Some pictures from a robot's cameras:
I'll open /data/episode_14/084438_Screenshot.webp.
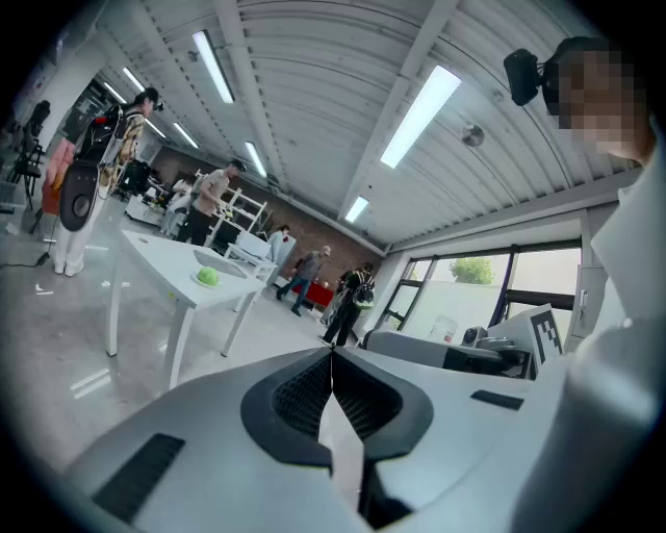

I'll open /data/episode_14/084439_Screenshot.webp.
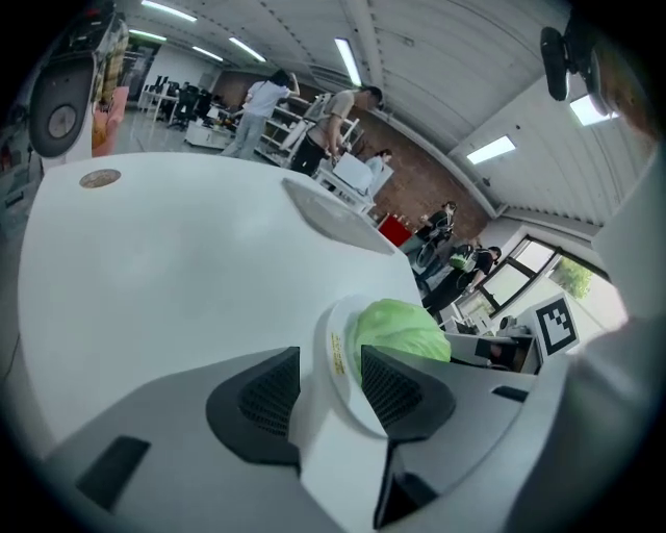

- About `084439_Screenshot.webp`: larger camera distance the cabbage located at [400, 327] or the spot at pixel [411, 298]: The spot at pixel [411, 298]
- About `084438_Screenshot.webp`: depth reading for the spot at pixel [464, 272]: 7.2 feet
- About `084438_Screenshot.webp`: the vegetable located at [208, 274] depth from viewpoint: 1.9 feet
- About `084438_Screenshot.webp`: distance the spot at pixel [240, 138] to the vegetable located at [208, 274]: 13.9 feet
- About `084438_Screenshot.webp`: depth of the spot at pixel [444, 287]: 8.1 feet
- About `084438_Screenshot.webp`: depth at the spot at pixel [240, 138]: 9.2 feet
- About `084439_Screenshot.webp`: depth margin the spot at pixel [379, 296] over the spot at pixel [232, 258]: 0.4 feet
